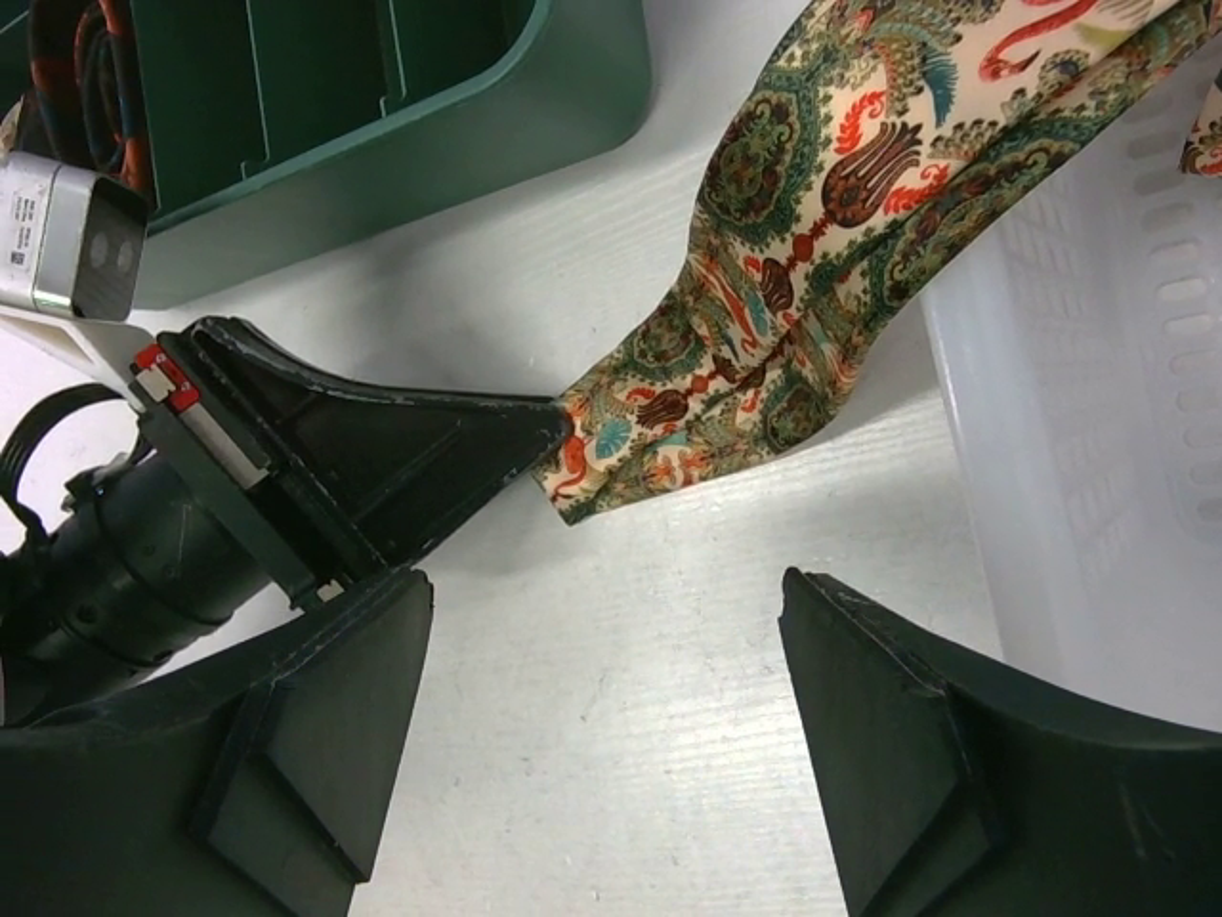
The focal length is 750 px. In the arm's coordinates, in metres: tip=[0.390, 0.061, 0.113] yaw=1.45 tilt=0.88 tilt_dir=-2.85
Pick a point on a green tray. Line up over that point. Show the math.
Green tray: at (316, 125)
Going straight down, the gripper lands at: (746, 488)
Offset right in the picture ≈ -0.146 m
Offset up in the picture ≈ 0.126 m
Picture right, in the arm's axes = (cos(yaw), sin(yaw)) = (cos(1.45), sin(1.45)) = (0.121, 0.993)
Picture up, in the arm's axes = (-sin(yaw), cos(yaw)) = (-0.993, 0.121)
Move = offset right * picture right + offset up * picture up = -0.146 * (0.121, 0.993) + 0.126 * (-0.993, 0.121) = (-0.143, -0.130) m
Goal = tip + move = (0.390, 0.061) + (-0.143, -0.130) = (0.247, -0.069) m
Length of the move = sqrt((-0.143)^2 + (-0.130)^2) = 0.193 m
Lined up before moving (within 0.02 m)? 0.193 >= 0.02, so no
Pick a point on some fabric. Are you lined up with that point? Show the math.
Fabric: at (898, 123)
Going straight down, the gripper lands at: (746, 488)
Offset right in the picture ≈ 0.055 m
Offset up in the picture ≈ 0.074 m
Picture right, in the arm's axes = (cos(yaw), sin(yaw)) = (cos(1.45), sin(1.45)) = (0.121, 0.993)
Picture up, in the arm's axes = (-sin(yaw), cos(yaw)) = (-0.993, 0.121)
Move = offset right * picture right + offset up * picture up = 0.055 * (0.121, 0.993) + 0.074 * (-0.993, 0.121) = (-0.067, 0.064) m
Goal = tip + move = (0.390, 0.061) + (-0.067, 0.064) = (0.323, 0.125) m
Length of the move = sqrt((-0.067)^2 + 0.064^2) = 0.093 m
Lined up (within 0.02 m)? 0.093 >= 0.02, so no
